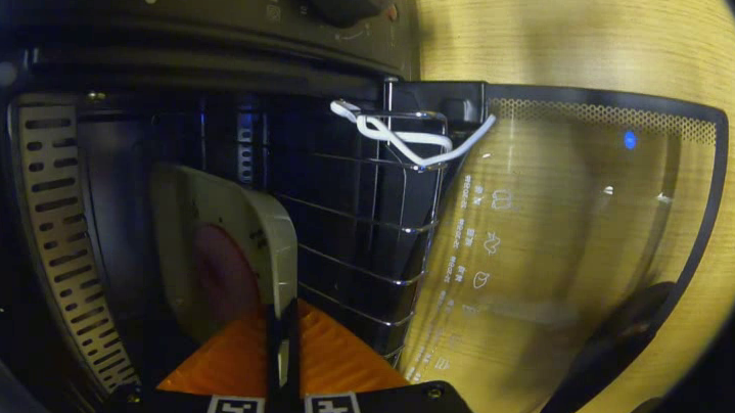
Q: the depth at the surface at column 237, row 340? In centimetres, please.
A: 10.6 centimetres
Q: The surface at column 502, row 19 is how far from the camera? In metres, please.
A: 0.130 metres
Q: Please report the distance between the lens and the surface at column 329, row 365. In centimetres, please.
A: 9.6 centimetres
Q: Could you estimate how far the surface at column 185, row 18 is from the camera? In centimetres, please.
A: 5.3 centimetres
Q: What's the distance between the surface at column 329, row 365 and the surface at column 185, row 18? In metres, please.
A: 0.119 metres
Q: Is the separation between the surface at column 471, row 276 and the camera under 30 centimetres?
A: yep
